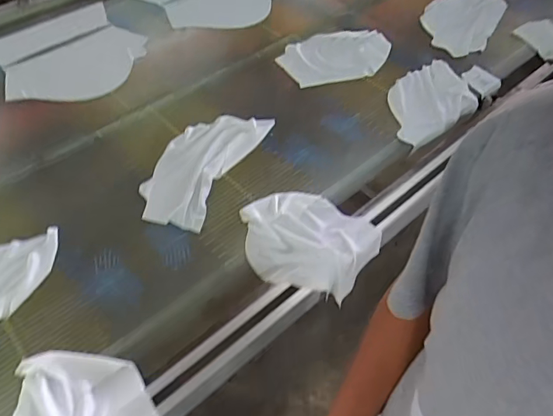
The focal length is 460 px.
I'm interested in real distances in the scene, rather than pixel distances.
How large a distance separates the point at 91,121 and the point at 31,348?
1.941 ft

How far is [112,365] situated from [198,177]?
0.420 meters

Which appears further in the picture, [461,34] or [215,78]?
[461,34]

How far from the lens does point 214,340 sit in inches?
29.55

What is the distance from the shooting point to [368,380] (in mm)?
516

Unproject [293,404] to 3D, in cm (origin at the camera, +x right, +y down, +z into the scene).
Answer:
(5.1, 60.1, 142.4)

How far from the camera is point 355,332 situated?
1.577 metres

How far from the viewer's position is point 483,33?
4.616 feet

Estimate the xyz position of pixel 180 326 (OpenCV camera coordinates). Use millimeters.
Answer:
(-175, 217, 848)

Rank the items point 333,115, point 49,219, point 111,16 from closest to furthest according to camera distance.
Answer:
point 49,219 → point 333,115 → point 111,16

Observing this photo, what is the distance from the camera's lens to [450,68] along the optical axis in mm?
1272

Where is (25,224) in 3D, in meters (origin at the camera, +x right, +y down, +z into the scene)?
(-0.521, 0.033, 0.962)

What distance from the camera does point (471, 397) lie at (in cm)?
28.7

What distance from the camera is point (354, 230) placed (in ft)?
2.932

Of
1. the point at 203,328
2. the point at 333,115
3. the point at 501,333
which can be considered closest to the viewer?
the point at 501,333

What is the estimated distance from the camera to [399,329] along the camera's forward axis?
0.512 metres

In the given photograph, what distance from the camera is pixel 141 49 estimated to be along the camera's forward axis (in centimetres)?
136.0

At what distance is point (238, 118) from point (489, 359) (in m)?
0.900

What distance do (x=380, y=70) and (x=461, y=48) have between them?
0.969 ft

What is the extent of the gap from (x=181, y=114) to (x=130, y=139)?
0.145 meters

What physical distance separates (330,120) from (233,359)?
643mm

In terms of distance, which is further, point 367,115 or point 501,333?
point 367,115
